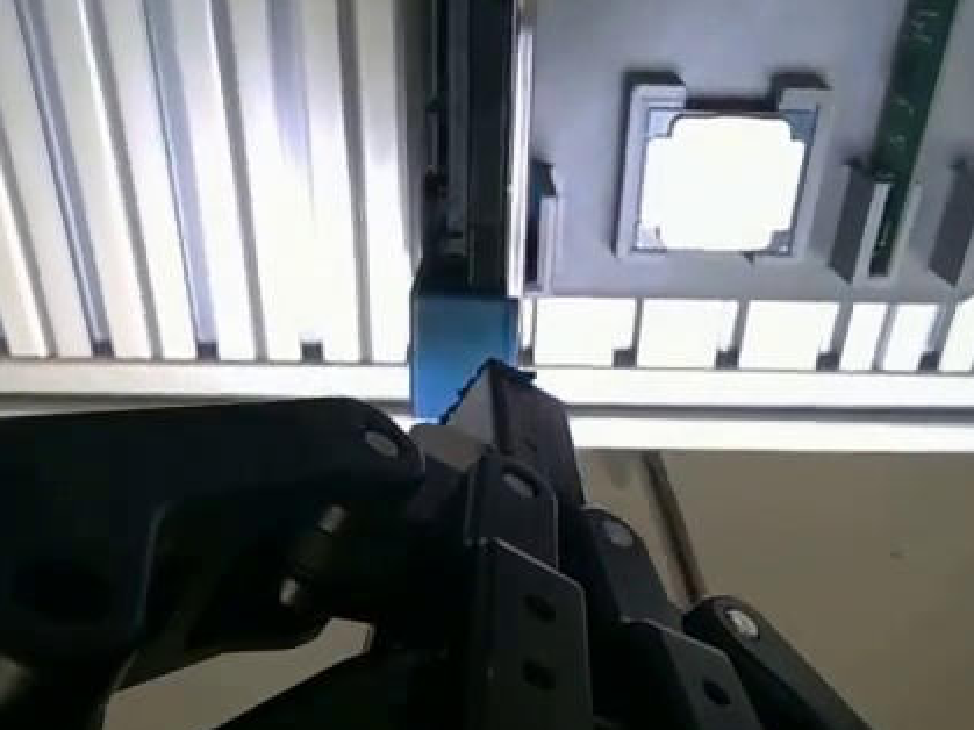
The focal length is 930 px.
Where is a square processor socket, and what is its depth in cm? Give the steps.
Position in the image: (717, 182)
Opposite edges: (625, 170), (818, 173)
Span in pixels = √((818 - 625)² + (173 - 170)²) = 193 px
Physical span ≈ 6.4 cm
Depth = focal length · physical span / span in pixels = 930 · 6.4 / 193 = 30.8 cm
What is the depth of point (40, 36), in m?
0.294
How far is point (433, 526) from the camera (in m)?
0.112
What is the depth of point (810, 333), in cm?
34.5
